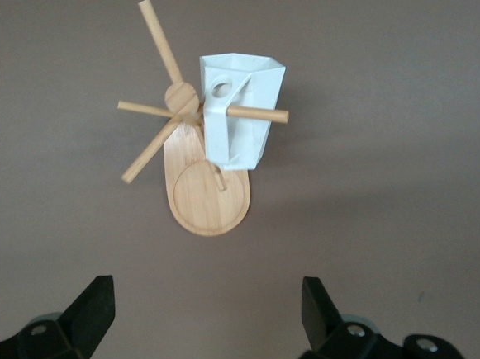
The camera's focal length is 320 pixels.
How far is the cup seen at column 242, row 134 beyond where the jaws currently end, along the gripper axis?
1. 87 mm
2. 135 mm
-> 2
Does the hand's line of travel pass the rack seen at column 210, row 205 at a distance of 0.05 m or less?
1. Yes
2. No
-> 1
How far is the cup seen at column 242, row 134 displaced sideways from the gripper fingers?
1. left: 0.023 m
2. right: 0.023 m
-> 2
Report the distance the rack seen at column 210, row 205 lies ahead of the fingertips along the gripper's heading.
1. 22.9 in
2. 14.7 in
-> 2
